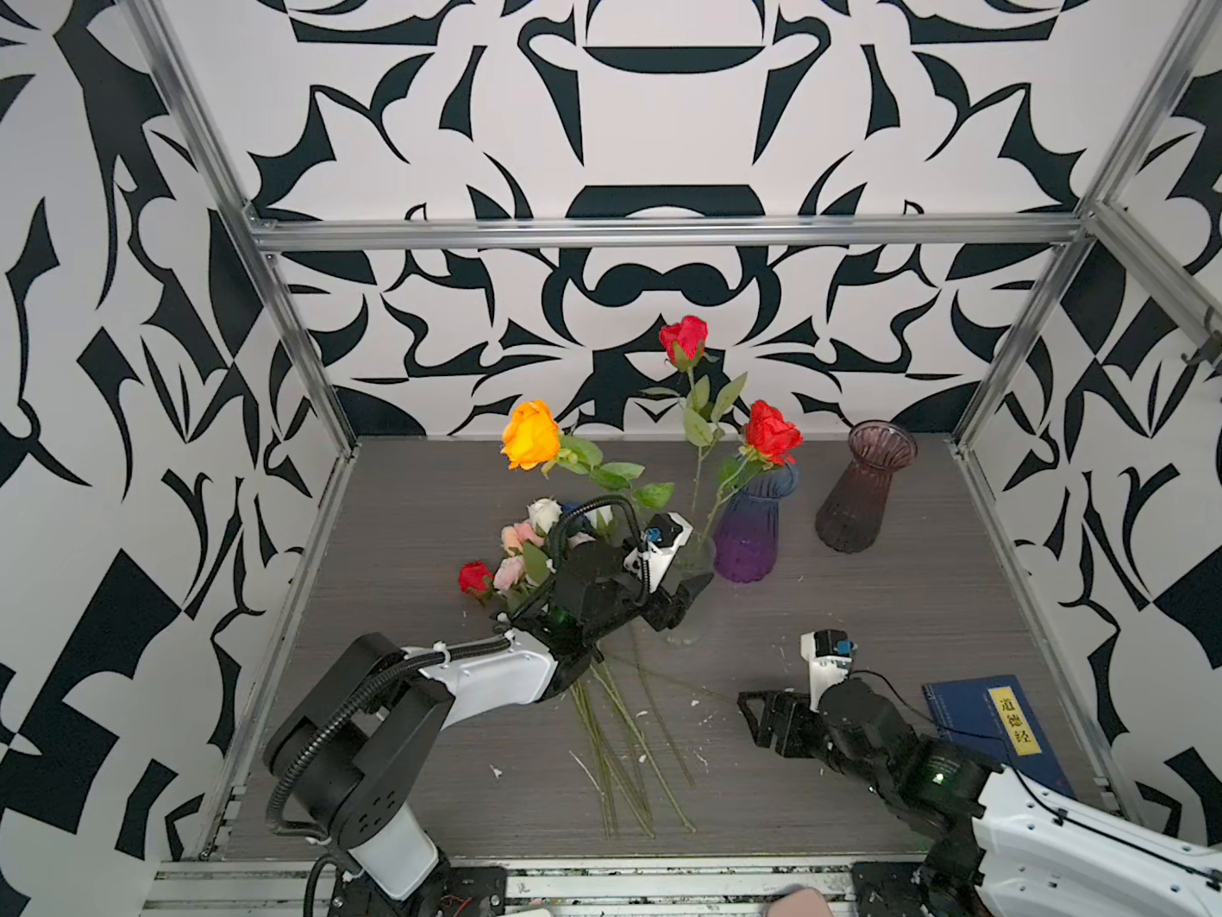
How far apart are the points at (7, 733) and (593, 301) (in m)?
0.883
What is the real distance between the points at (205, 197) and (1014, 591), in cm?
136.2
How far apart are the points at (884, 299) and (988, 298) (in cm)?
16.5
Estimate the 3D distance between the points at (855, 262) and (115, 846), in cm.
121.3
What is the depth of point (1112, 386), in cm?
91.4
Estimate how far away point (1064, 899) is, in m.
0.578
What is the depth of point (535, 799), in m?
0.835
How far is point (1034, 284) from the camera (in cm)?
104.3
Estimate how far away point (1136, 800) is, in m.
0.868
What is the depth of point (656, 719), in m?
0.901
